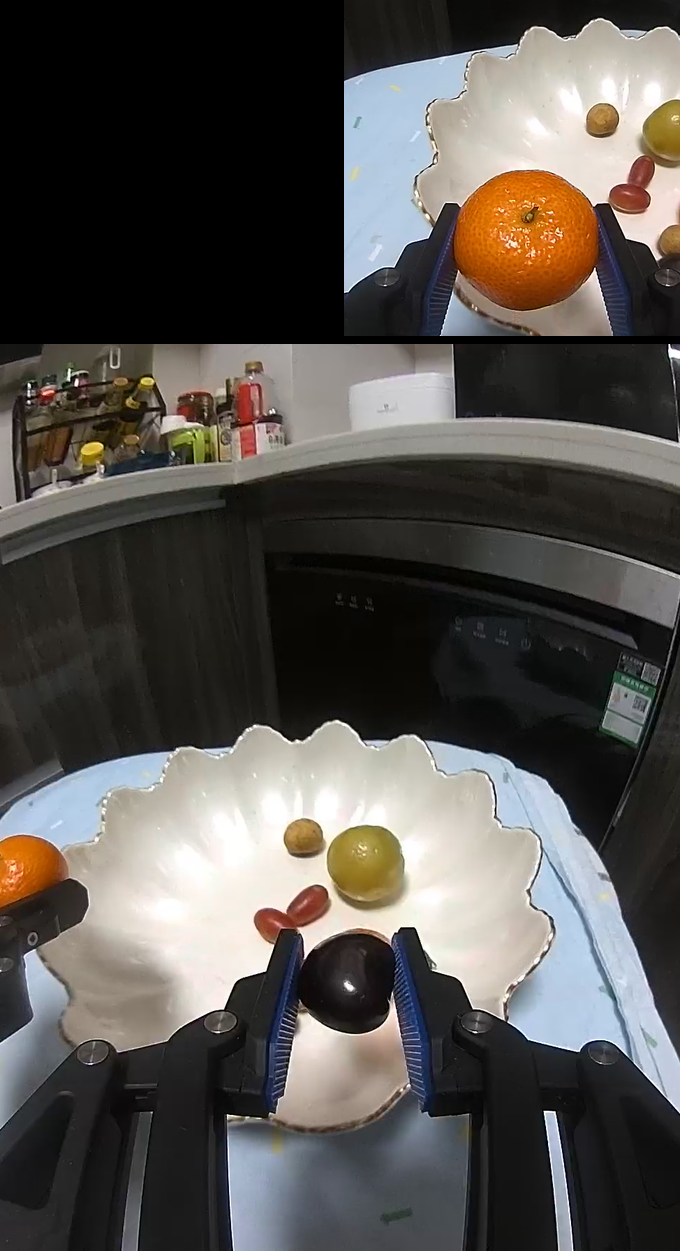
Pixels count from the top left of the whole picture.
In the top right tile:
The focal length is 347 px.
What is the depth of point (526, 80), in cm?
28.5
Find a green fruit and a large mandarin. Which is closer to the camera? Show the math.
Green fruit: at (671, 130), depth ≈ 24.1 cm
Large mandarin: at (525, 240), depth ≈ 8.9 cm
Depths: 8.9 < 24.1
Closer to the camera: large mandarin
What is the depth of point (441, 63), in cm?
37.3
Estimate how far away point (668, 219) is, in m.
0.229
